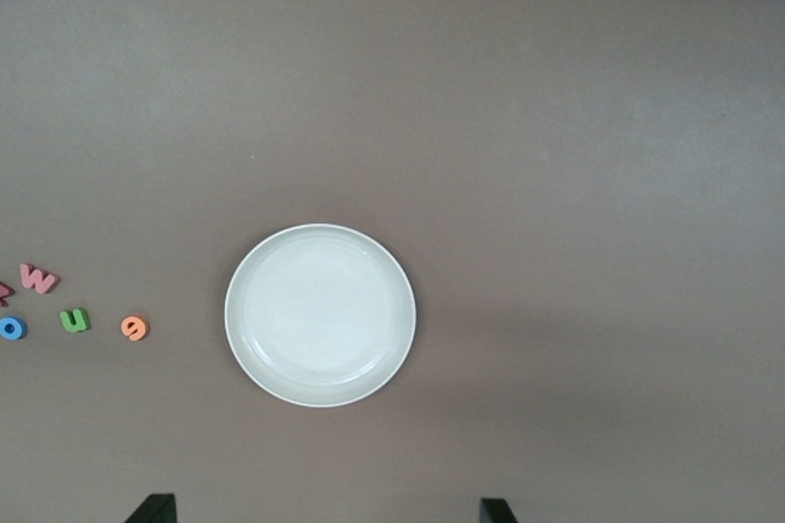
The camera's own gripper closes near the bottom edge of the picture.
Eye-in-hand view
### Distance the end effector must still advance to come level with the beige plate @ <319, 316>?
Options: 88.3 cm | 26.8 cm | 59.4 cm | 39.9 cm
39.9 cm

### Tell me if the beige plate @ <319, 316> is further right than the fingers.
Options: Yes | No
No

